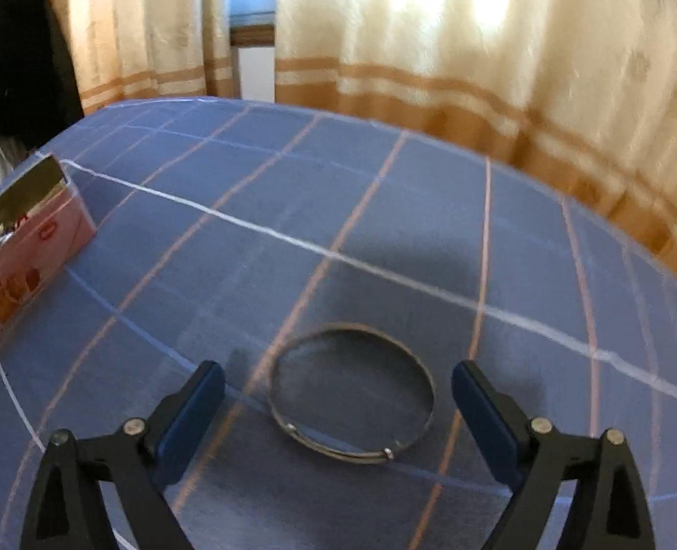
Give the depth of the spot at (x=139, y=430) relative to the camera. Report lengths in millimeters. I'd say 63 mm.
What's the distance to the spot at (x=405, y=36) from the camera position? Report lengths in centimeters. I'd estimate 42.9 cm.
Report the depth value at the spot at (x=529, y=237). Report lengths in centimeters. About 20.0 cm from the camera.
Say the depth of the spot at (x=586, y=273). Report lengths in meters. I'd estimate 0.181 m.
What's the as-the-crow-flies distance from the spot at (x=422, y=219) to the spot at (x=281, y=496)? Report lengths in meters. Roughly 0.182 m.
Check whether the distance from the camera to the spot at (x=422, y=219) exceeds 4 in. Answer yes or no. Yes
